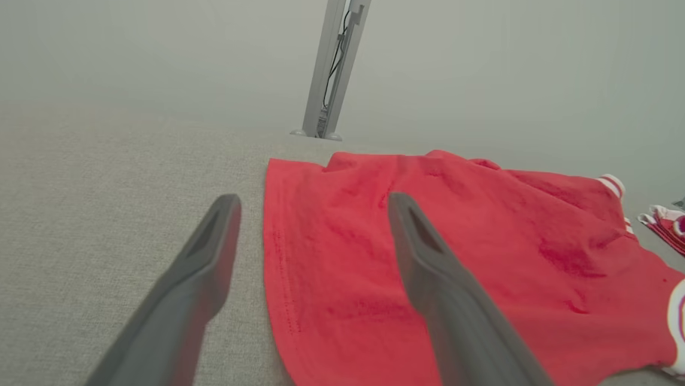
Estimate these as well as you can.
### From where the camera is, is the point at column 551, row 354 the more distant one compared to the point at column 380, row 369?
Yes

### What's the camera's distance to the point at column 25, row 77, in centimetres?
Approximately 64 centimeters

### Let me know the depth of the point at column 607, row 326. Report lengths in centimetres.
Approximately 29 centimeters

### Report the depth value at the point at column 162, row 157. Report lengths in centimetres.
Approximately 36 centimeters

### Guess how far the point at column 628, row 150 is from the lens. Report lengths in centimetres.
Approximately 89 centimeters

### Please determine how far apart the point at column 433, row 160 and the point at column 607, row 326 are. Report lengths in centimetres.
Approximately 19 centimeters

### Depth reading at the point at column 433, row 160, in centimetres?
Approximately 38 centimeters

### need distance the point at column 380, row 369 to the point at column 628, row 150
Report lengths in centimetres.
Approximately 95 centimeters

